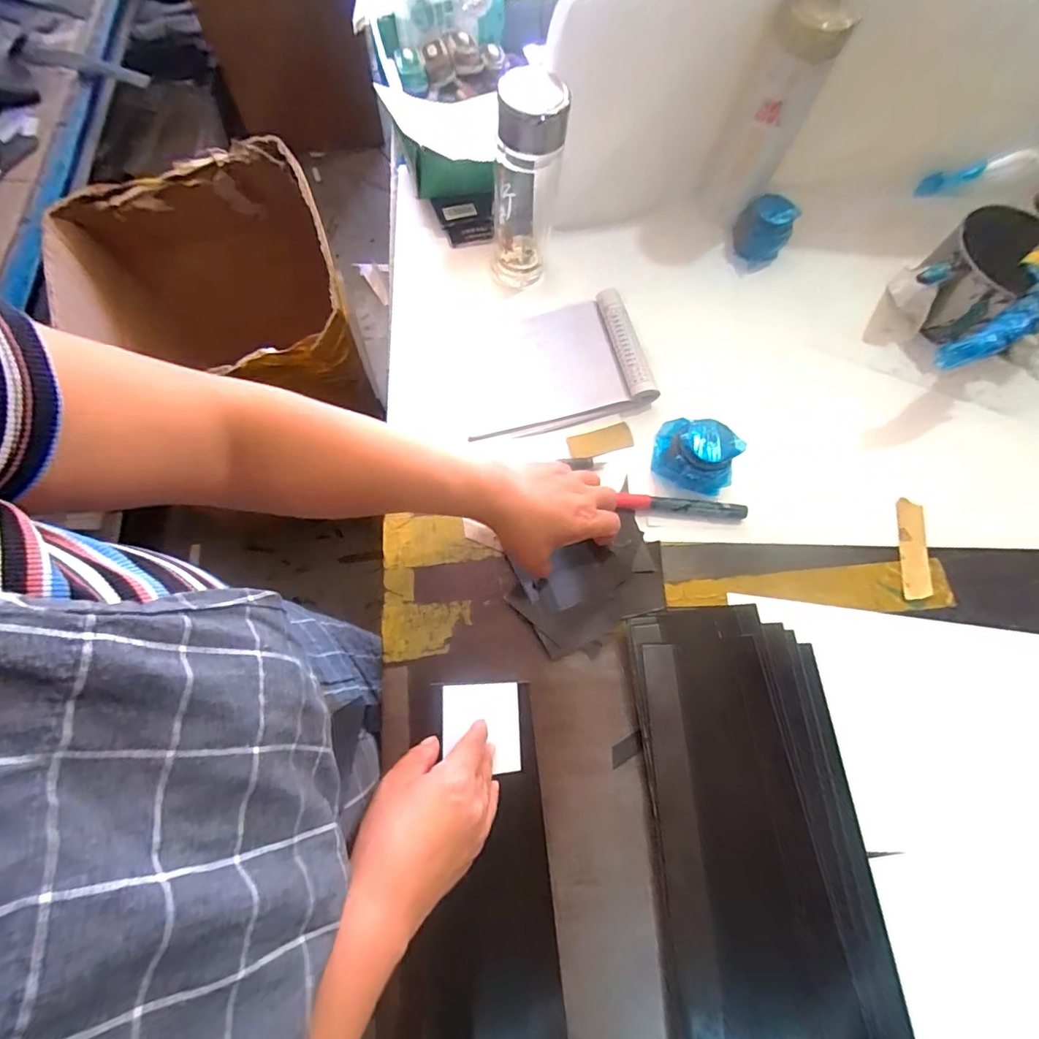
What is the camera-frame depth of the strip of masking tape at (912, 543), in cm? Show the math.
Opposite edges: (905, 498), (918, 602)
Physical size parallel to the image plane ≈ 10.9 cm
Size in pixels = √((918 − 905)² + (602 − 498)²) = 105 px
Focal length ≈ 520 px
Distance = focal length × physical size ÷ size in pixels = 520 × 10.9 ÷ 105 = 54.0 cm
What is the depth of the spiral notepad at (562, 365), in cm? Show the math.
Opposite edges: (464, 406), (641, 345)
Physical size parallel to the image plane ≈ 21.0 cm
Size in pixels = √((641 − 464)² + (406 − 345)²) = 187 px
Distance = focal length × physical size ÷ size in pixels = 520 × 21.0 ÷ 187 = 58.4 cm
